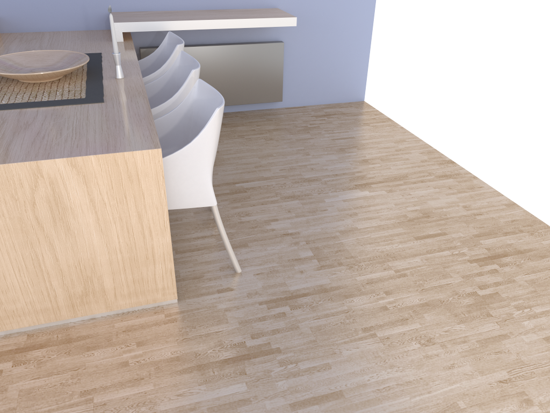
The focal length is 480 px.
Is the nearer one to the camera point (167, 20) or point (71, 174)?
point (71, 174)

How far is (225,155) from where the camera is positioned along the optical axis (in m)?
3.39

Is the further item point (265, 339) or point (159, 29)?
point (159, 29)

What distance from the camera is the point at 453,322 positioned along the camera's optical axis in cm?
198

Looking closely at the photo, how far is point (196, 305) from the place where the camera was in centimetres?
204

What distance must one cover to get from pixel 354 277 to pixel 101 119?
4.30 ft

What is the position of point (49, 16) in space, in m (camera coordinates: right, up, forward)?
(-1.62, 1.36, 3.42)

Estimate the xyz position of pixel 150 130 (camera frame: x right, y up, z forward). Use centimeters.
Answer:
(-48, 29, 183)

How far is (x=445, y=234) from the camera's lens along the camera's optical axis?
256 cm

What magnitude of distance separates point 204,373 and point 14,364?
698mm

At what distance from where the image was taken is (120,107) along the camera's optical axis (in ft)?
6.77

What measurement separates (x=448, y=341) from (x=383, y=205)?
108 cm

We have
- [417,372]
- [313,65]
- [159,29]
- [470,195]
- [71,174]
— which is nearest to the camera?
[71,174]

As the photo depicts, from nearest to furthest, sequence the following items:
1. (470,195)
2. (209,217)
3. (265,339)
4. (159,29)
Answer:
(265,339)
(209,217)
(470,195)
(159,29)

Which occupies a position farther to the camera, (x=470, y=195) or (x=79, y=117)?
(x=470, y=195)

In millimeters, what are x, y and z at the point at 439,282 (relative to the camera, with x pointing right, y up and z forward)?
(763, -352, 2207)

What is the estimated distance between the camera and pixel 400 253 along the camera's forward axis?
2.40m

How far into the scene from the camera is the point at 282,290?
2.14 m

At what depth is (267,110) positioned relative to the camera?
167 inches

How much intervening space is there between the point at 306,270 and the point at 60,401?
1149 millimetres

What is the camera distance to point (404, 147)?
3582mm

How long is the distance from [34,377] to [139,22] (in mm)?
2369

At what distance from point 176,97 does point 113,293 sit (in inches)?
40.0
